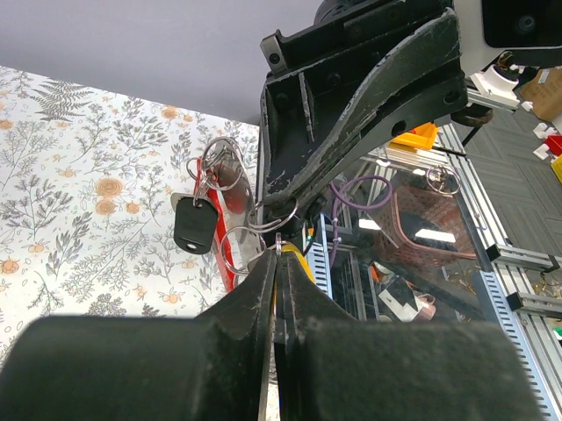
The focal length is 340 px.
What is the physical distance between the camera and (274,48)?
0.606 ft

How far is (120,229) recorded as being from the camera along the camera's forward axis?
0.52 metres

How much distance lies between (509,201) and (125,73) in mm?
2545

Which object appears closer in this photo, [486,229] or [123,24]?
[123,24]

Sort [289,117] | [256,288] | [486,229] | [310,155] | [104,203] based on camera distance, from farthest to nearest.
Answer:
1. [486,229]
2. [104,203]
3. [289,117]
4. [310,155]
5. [256,288]

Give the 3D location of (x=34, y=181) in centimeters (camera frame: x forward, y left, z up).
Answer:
(51.9, 38.2, 5.1)

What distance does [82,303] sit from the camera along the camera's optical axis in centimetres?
43.6

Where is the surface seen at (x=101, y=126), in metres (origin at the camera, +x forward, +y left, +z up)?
(0.626, 0.336, 0.164)

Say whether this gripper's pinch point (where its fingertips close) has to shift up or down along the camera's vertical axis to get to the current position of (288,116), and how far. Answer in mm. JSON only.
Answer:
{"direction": "up", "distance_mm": 72}

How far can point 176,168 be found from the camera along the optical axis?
0.62 m

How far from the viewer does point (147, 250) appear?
19.97 inches

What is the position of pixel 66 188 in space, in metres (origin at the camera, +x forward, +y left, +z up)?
(0.528, 0.339, 0.042)

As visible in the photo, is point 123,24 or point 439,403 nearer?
point 439,403

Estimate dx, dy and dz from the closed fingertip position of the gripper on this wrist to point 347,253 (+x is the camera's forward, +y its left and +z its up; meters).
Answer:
(0.469, -0.119, -0.051)

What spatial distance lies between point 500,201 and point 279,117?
2.62 meters

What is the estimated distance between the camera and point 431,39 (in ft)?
0.51

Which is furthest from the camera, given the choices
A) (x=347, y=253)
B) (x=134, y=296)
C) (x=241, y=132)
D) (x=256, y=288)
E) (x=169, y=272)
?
(x=241, y=132)

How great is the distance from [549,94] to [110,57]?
409.5cm

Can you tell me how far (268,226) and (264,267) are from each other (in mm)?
37

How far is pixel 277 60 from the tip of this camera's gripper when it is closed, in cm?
11.3

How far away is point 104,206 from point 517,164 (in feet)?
10.28

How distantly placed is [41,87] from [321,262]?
2.032ft

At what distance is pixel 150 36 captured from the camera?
0.65 meters

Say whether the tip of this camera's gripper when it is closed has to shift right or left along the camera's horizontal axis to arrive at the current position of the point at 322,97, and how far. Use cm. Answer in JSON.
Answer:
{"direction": "right", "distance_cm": 2.5}

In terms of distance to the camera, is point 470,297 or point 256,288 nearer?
point 256,288

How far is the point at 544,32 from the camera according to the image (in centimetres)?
15.6

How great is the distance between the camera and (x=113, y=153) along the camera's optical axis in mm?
597
